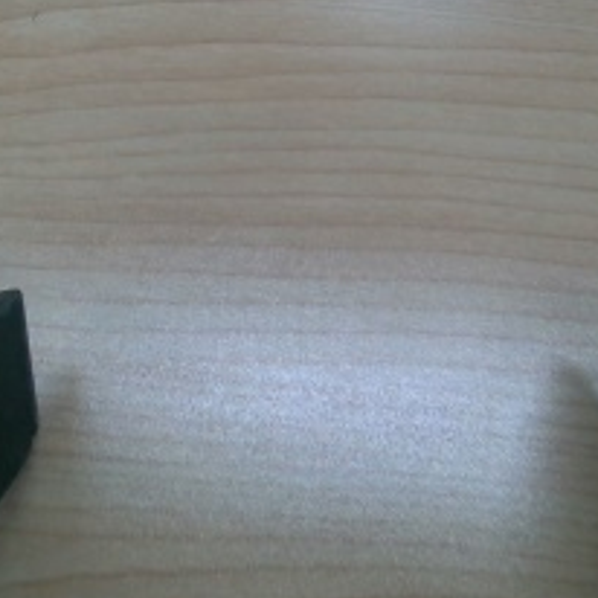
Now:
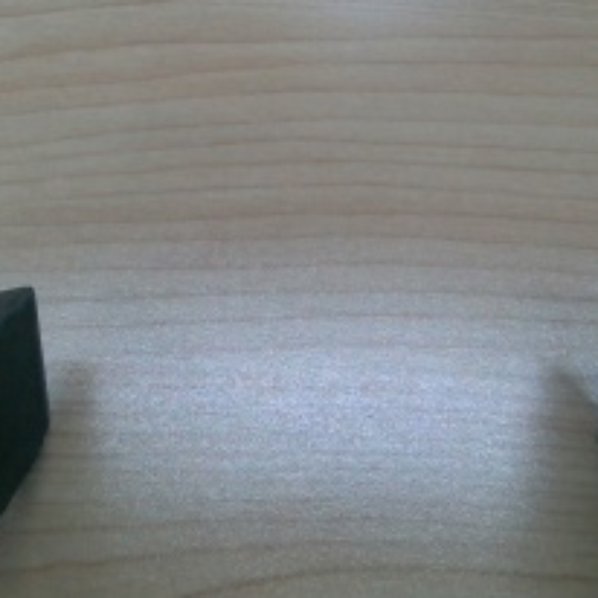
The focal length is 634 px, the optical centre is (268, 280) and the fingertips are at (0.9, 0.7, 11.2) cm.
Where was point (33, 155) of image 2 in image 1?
[108, 150]
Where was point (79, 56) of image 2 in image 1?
[155, 52]
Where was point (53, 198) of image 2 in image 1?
[127, 196]
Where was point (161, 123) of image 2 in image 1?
[237, 124]
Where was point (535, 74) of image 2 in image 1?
out of view
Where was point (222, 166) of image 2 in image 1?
[299, 172]
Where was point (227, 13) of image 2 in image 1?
[307, 14]
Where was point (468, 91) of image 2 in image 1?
[552, 107]
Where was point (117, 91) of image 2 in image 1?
[193, 89]
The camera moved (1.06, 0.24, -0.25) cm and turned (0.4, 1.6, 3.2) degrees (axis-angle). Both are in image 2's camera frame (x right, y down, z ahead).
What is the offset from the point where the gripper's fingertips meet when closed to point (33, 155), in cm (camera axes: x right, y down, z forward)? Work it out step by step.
In image 1: (108, 150)
Lens distortion: small
Corrected for the turn = (108, 150) rotated by (-0.4, -1.6, -3.2) degrees = (82, 163)
Parallax in x = 82 − 33 = 49 px
Pixels from centre = 82 − 268 = -186 px
Depth = (focal length × move right − pixels from centre × move ahead) ÷ parallax = (634 × 1.06 − (-186) × (-0.25)) ÷ 49 = (672.04 − 46.5) ÷ 49 = 625.54 ÷ 49 = 12.8 cm
Right of the camera = (x − centre x) × depth ÷ focal length = (33 − 268) × 12.8 ÷ 634 = -4.7 cm
Down from the camera = (y − centre y) × depth ÷ focal length = (155 − 280) × 12.8 ÷ 634 = -2.5 cm
Offset = (right, down, depth) − fingertips = (-4.7, -2.5, 12.8) − (0.9, 0.7, 11.2) = (-5.6, -3.2, 1.6) cm
Is that point where the fingertips would close? no
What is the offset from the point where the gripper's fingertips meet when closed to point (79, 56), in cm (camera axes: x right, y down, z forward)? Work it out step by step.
In image 1: (155, 52)
Lens distortion: small
Corrected for the turn = (155, 52) rotated by (-0.4, -1.6, -3.2) degrees = (124, 63)
Parallax in x = 124 − 79 = 45 px
Pixels from centre = 124 − 268 = -144 px
Depth = (focal length × move right − pixels from centre × move ahead) ÷ parallax = (634 × 1.06 − (-144) × (-0.25)) ÷ 45 = (672.04 − 36) ÷ 45 = 636.04 ÷ 45 = 14.1 cm
Right of the camera = (x − centre x) × depth ÷ focal length = (79 − 268) × 14.1 ÷ 634 = -4.2 cm
Down from the camera = (y − centre y) × depth ÷ focal length = (56 − 280) × 14.1 ÷ 634 = -5.0 cm
Offset = (right, down, depth) − fingertips = (-4.2, -5.0, 14.1) − (0.9, 0.7, 11.2) = (-5.1, -5.7, 2.9) cm
Is that point where the fingertips would close? no
